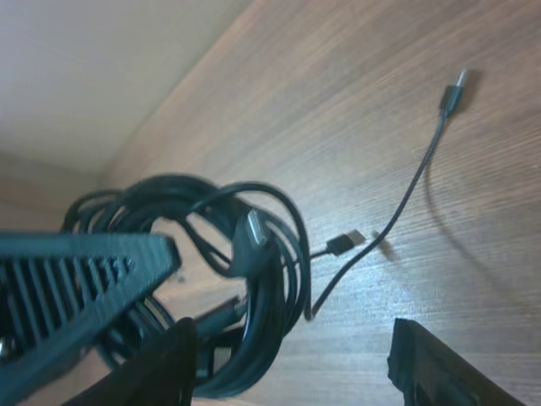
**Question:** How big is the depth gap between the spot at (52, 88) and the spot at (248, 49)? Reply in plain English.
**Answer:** Around 7.3 inches, I think.

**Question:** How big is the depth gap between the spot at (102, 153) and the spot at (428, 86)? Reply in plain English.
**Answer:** Around 24.1 inches, I think.

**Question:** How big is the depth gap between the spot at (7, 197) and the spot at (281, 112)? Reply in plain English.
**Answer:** Around 17.4 inches, I think.

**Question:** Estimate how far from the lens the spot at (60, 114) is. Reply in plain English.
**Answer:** Roughly 29.4 inches.

